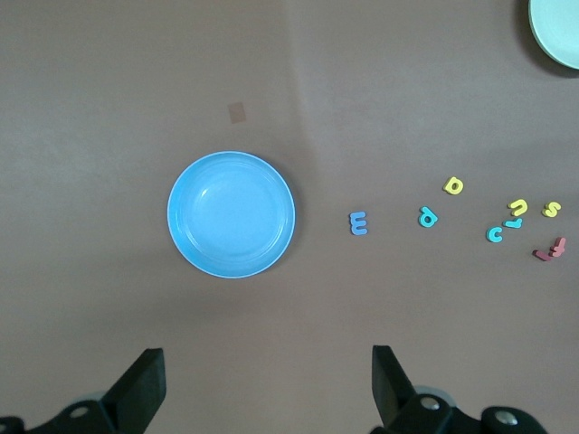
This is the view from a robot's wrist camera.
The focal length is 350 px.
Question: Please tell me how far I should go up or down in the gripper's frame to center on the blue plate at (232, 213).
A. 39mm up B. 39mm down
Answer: A

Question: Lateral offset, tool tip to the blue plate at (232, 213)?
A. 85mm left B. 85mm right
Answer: A

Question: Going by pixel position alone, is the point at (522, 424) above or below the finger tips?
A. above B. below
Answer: B

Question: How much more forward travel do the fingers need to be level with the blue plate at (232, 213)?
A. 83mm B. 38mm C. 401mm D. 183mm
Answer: C

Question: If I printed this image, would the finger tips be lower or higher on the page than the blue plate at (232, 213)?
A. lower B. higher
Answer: A

